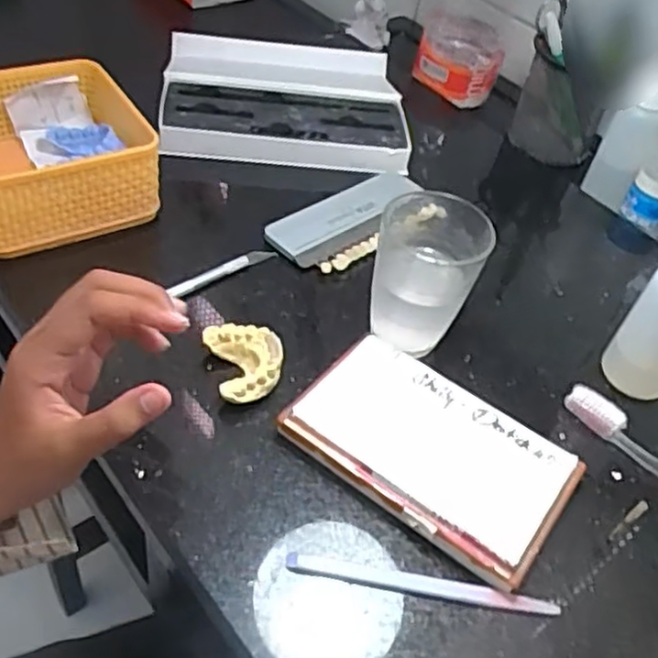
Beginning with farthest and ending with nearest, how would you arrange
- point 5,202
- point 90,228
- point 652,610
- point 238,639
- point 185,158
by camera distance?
point 185,158 > point 90,228 > point 5,202 > point 652,610 > point 238,639

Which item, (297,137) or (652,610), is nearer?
(652,610)

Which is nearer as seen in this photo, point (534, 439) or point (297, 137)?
point (534, 439)

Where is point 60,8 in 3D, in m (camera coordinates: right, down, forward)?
(-0.383, -0.457, 1.022)

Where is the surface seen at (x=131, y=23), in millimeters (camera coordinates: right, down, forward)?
(-277, -429, 1006)

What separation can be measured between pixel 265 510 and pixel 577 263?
17.60 inches

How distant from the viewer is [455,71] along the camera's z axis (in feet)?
2.401

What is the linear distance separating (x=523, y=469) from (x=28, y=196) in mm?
347

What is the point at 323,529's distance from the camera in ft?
1.236

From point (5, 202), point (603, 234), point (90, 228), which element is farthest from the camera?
point (603, 234)

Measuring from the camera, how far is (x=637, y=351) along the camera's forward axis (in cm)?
46.5

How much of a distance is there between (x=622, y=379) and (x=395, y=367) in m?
0.160

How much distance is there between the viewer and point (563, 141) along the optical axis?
688 millimetres

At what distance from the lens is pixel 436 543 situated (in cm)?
37.5

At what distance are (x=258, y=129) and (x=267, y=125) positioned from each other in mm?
12

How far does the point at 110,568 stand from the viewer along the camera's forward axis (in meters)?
1.065

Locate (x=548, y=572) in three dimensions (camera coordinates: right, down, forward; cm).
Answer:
(11.6, 12.9, 37.8)

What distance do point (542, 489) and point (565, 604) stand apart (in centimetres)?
6.0

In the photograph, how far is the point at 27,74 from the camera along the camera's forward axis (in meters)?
0.521

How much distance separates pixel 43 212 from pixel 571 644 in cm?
40.5

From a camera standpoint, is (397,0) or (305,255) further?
(397,0)

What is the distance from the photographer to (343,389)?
16.67 inches

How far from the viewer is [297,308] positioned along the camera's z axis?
0.492 m
